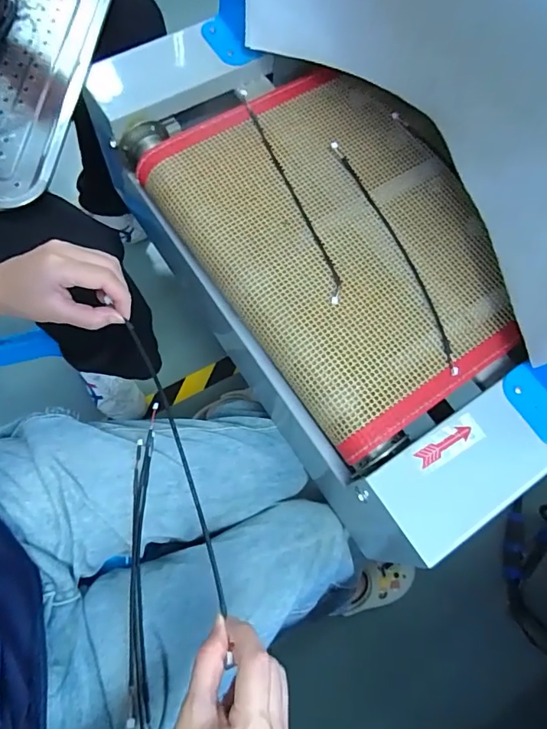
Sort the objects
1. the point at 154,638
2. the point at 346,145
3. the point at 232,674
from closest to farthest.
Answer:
1. the point at 232,674
2. the point at 154,638
3. the point at 346,145

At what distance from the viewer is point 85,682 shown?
1.240 feet

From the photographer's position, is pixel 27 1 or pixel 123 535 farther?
pixel 27 1

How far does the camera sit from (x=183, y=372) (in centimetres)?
104.8

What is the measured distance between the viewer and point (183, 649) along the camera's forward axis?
0.415 m

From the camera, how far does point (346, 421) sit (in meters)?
0.432

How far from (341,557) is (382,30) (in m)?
0.552

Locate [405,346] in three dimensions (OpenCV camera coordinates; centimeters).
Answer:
(12.6, -1.8, 45.4)

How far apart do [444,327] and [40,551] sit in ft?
1.433

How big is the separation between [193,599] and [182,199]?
404mm

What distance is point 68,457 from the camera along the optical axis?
465 mm

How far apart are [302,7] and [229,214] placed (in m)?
0.220

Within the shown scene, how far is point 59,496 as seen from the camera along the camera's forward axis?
0.437 metres

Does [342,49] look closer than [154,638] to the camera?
No

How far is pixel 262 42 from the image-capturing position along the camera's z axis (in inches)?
20.77

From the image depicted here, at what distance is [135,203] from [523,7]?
461mm

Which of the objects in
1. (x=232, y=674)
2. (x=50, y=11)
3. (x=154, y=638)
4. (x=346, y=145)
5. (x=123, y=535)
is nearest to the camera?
(x=232, y=674)

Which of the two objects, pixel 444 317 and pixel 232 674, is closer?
pixel 232 674

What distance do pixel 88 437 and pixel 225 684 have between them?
10.94 inches

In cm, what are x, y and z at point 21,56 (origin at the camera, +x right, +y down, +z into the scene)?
(-29.8, -36.2, 55.3)

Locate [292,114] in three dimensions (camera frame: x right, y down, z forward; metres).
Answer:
(0.022, -0.289, 0.547)

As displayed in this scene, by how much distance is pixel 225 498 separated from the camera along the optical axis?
51.8 cm

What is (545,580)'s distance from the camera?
0.919 m
